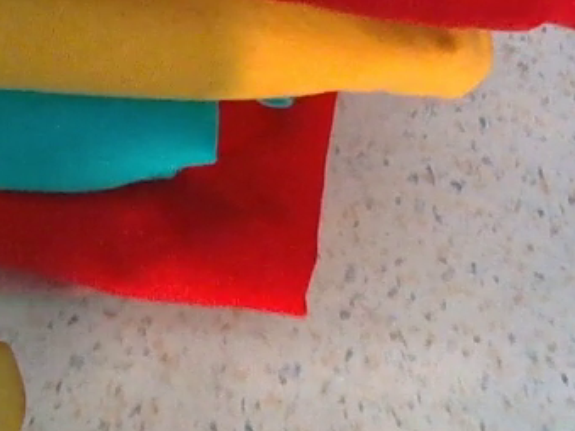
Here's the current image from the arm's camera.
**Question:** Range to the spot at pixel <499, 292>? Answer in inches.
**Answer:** 8.0

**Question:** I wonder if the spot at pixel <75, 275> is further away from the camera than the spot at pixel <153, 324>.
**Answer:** no

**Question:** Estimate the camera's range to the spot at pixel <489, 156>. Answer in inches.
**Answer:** 8.4

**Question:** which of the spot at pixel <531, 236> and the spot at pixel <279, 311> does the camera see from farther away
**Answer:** spot at pixel <531, 236>

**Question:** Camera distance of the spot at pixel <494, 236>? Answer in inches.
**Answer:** 8.2

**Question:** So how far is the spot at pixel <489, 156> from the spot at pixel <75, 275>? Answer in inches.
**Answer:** 5.3

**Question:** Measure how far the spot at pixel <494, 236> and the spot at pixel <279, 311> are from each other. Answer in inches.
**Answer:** 3.3

